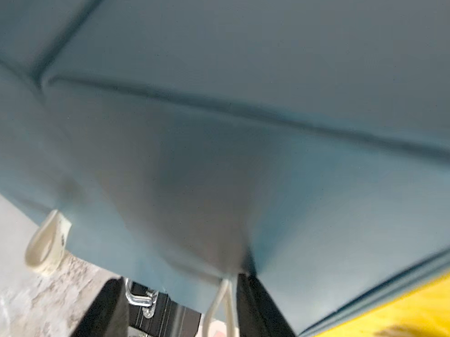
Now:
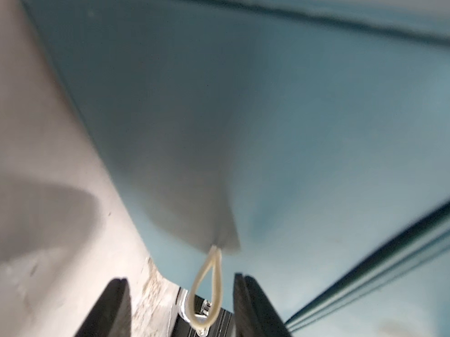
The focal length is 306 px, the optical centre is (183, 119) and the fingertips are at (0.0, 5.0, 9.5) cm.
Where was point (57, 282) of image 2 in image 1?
out of view
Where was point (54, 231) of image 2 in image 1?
out of view
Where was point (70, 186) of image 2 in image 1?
out of view
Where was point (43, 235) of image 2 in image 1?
out of view
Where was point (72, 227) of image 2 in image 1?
out of view
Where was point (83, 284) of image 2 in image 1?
out of view
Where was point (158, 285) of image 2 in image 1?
[81, 265]
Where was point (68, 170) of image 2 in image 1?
out of view
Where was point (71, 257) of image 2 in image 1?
out of view
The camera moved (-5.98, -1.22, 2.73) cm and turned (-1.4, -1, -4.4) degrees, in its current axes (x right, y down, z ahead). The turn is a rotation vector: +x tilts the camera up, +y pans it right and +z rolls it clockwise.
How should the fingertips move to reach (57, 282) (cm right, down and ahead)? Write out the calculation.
In image 1: out of view, so can't triangulate
Estimated depth ≈ 8.7 cm
Right of the camera ≈ -3.6 cm
Down from the camera ≈ 4.3 cm
From the fingertips = (right, down, depth) − fingertips = (-3.6, 4.3, 8.7) − (0.0, 5.0, 9.5) = (-3.6, -0.7, -0.8) cm
Would the fingertips close on that exact spot? maybe
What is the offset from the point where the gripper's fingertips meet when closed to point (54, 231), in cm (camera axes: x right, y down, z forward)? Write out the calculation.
In image 1: out of view, so can't triangulate
Estimated depth ≈ 7.9 cm
Right of the camera ≈ -3.3 cm
Down from the camera ≈ 2.7 cm
From the fingertips = (right, down, depth) − fingertips = (-3.3, 2.7, 7.9) − (0.0, 5.0, 9.5) = (-3.3, -2.3, -1.6) cm
Would the fingertips close on that exact spot? no
